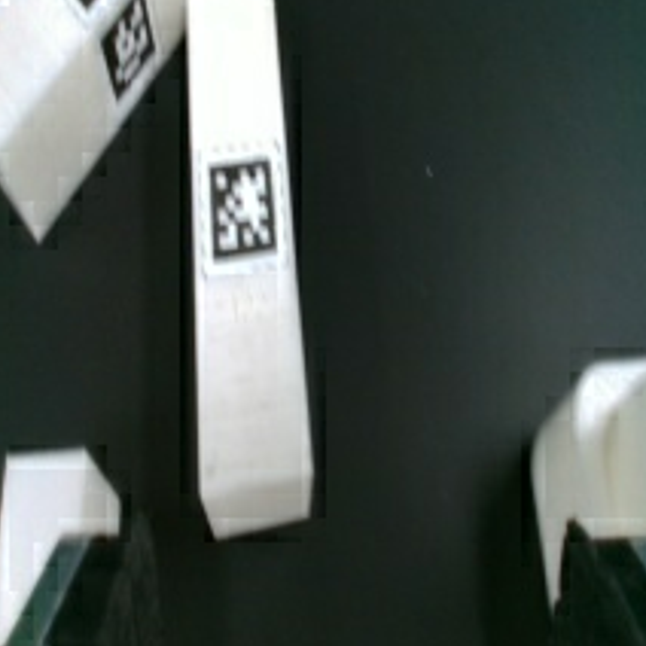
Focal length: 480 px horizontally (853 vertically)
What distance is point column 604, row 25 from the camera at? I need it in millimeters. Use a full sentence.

Point column 604, row 25 sits 222 mm from the camera.

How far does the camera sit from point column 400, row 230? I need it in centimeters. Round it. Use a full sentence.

The camera sees point column 400, row 230 at a depth of 19 cm.

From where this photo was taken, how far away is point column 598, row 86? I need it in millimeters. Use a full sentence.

From the lens, point column 598, row 86 is about 213 mm away.

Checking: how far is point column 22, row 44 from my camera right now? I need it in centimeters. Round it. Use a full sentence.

From the viewpoint of this photo, point column 22, row 44 is 16 cm away.

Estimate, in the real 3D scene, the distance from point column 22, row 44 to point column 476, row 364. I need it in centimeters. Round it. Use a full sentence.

Going straight from point column 22, row 44 to point column 476, row 364 covers 17 cm.

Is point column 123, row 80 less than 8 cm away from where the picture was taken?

no

